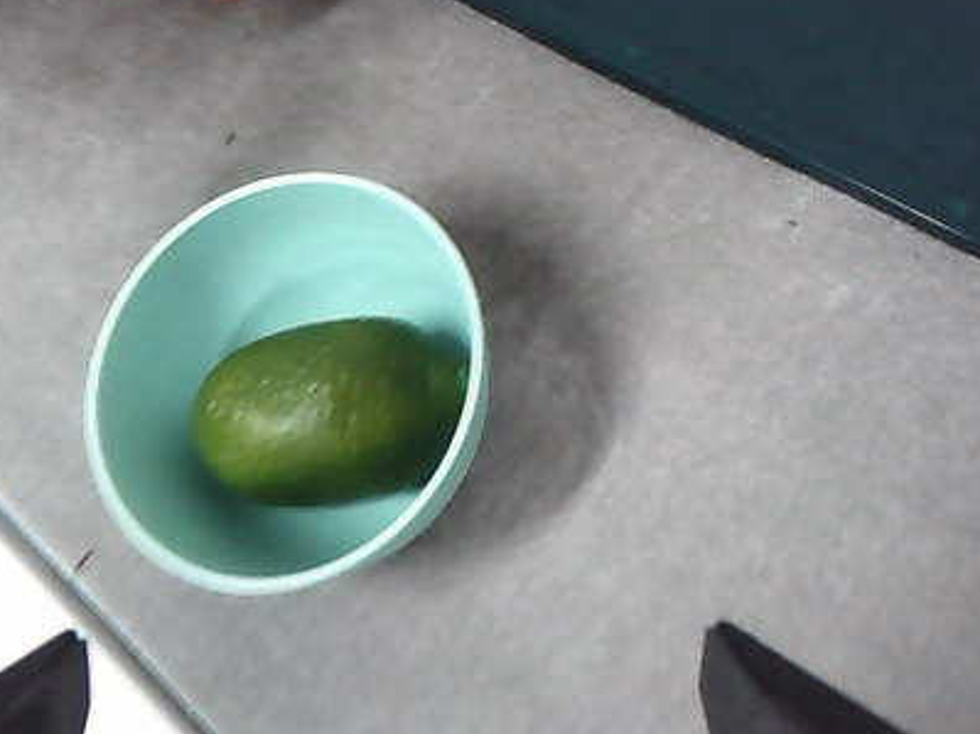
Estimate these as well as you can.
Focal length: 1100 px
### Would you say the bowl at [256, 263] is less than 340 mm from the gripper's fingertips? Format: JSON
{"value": true}

